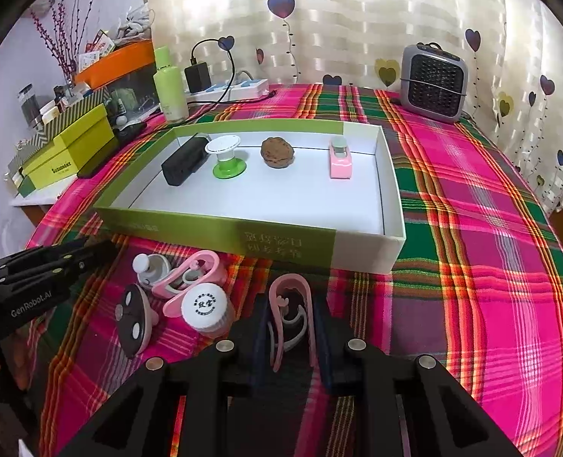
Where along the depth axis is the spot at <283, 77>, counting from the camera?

0.491 m.

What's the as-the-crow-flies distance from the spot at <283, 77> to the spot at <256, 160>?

0.402 m.

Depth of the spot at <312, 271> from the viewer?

0.139 m.

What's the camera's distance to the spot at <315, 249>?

0.129 m.

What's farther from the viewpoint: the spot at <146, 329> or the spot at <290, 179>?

The spot at <290, 179>.

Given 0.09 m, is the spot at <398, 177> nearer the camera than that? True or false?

False.

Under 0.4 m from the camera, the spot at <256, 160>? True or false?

True.

